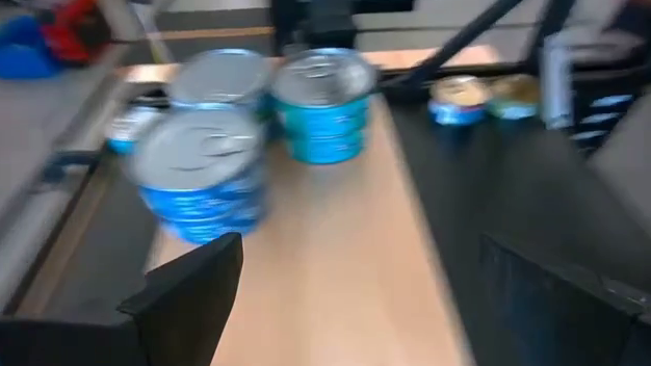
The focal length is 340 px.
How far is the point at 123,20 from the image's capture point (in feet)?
8.612

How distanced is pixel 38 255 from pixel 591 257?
65.1 centimetres

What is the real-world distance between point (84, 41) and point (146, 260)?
2577mm

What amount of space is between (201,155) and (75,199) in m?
0.359

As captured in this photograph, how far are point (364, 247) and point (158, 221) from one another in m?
0.319

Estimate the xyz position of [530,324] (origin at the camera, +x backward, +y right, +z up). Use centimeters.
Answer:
(-8.1, 5.0, -3.5)

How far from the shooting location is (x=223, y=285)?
90 mm

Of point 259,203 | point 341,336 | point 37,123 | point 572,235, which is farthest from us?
point 37,123

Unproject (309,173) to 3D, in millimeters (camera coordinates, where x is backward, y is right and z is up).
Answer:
(-286, -13, 8)

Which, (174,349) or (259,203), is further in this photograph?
(259,203)

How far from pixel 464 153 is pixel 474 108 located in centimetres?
9.1

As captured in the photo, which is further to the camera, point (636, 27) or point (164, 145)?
point (636, 27)

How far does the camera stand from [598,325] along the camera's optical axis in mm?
63

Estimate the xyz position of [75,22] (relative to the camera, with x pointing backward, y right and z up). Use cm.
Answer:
(-220.8, -162.8, 104.8)

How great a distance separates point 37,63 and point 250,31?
1.385 meters

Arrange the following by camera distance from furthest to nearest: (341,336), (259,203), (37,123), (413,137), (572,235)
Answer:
1. (37,123)
2. (413,137)
3. (572,235)
4. (259,203)
5. (341,336)

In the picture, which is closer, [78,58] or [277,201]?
[277,201]

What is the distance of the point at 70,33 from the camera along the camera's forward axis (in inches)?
85.68

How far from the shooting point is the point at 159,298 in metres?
0.064

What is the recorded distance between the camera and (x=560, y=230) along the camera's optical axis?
410 millimetres

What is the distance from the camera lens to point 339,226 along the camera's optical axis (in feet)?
0.816

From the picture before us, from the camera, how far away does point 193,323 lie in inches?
2.99

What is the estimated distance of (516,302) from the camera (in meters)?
0.085
